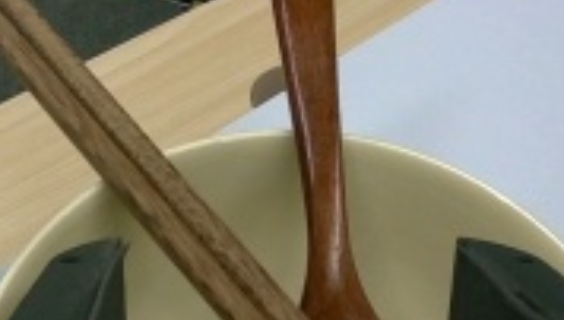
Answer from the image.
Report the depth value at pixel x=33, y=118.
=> about 289 millimeters
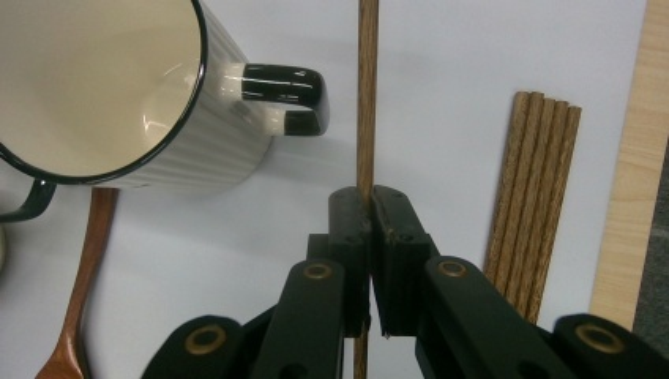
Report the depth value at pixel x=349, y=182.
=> about 202 millimeters
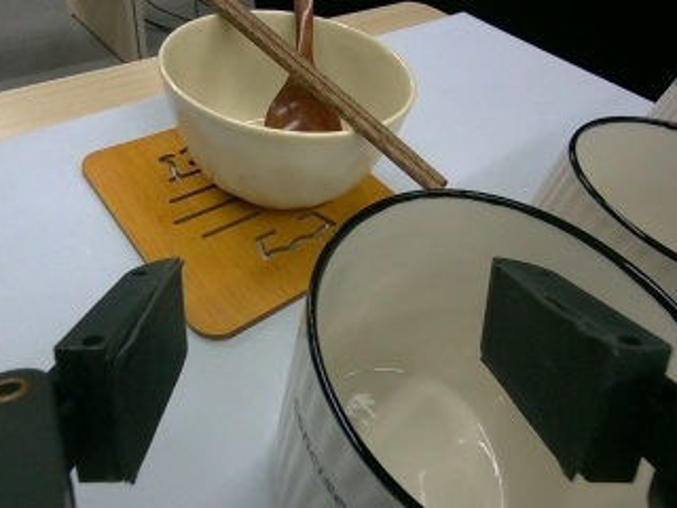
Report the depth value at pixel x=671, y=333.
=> about 109 millimeters
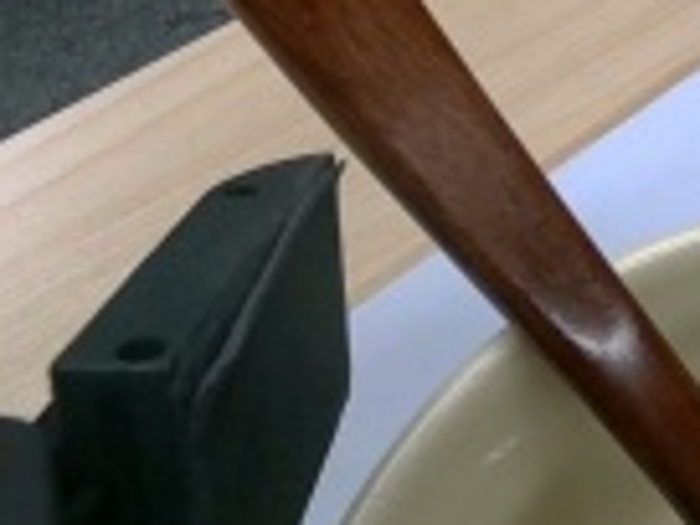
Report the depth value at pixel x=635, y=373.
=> about 102 millimeters
